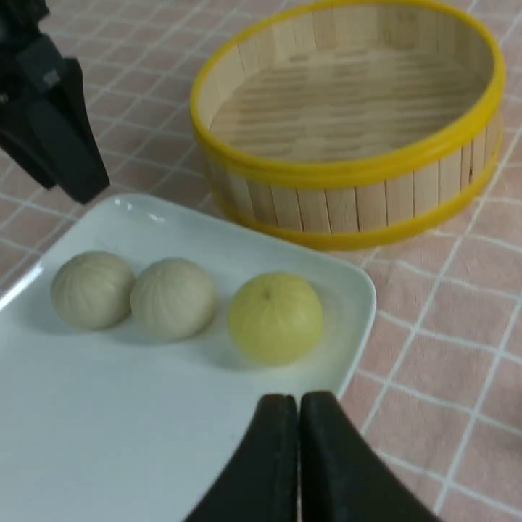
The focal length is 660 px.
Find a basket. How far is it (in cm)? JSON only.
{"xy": [346, 98], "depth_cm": 53.1}
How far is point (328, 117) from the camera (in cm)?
51.6
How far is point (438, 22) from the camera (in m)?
0.523
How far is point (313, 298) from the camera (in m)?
0.374
